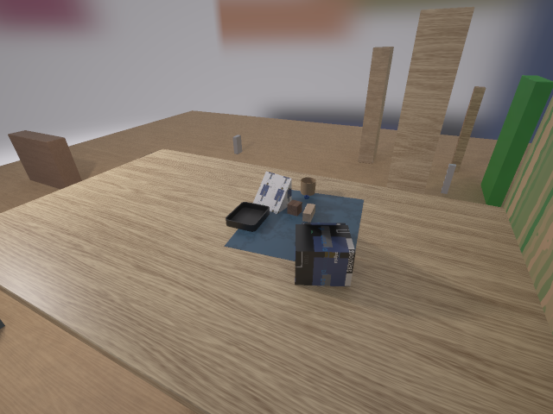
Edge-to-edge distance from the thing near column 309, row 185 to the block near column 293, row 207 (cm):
10.7
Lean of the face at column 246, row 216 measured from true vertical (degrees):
90
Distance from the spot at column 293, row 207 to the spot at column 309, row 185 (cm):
15.0
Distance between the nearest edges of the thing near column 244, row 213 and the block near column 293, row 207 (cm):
5.9
